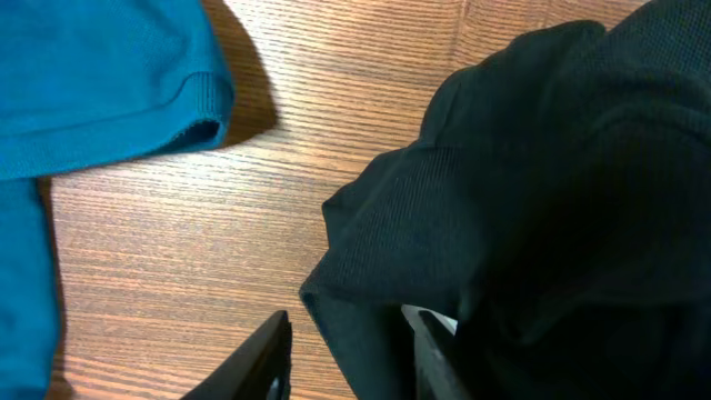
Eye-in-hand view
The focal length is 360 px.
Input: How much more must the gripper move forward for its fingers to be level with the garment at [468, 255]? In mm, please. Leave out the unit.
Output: 27
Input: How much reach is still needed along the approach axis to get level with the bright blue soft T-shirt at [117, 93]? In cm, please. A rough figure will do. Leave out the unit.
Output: 9
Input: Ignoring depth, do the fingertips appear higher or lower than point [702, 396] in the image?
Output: higher
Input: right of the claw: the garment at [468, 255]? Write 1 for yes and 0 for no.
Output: 1
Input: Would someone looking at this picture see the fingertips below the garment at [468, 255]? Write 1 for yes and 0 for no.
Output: 1
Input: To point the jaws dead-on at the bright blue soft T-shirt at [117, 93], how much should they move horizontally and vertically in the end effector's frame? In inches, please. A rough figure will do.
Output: 4 to the left / 2 up
